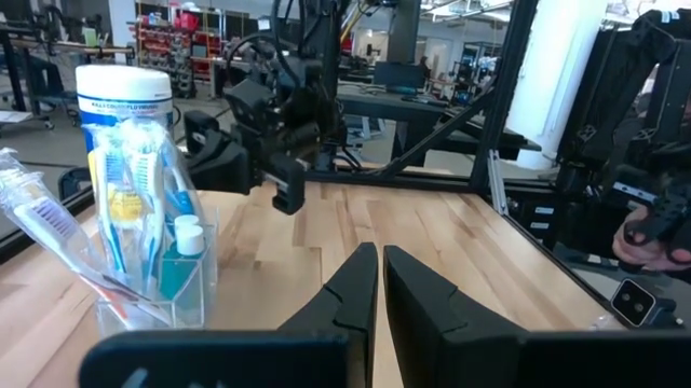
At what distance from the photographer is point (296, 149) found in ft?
1.113

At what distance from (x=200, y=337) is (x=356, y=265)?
0.186 ft

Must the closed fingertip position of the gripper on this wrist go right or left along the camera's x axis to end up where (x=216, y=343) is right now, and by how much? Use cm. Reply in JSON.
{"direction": "left", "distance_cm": 2.3}

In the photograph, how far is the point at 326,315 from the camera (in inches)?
2.48

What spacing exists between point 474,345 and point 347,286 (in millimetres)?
32

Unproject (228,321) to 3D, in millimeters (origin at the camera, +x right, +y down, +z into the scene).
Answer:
(-91, 94, 263)

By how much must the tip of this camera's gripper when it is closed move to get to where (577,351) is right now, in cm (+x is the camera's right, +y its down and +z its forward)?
(1.3, -0.3, -7.4)

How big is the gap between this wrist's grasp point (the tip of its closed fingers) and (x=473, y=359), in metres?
0.062

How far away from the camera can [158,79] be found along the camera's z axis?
0.290 metres

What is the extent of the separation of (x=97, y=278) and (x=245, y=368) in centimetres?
16.0

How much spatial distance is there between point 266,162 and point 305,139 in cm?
5.1

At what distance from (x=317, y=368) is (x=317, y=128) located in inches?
13.01

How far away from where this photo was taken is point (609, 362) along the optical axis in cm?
3.6

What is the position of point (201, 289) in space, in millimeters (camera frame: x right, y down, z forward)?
(-97, 61, 231)

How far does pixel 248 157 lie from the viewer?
304 mm

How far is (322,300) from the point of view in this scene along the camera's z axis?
0.069 m

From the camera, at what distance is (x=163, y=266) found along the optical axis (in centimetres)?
21.0

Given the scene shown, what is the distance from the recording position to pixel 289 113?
323mm

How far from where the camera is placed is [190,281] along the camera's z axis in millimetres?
214

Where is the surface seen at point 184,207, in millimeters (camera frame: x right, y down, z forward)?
(-109, 7, 231)
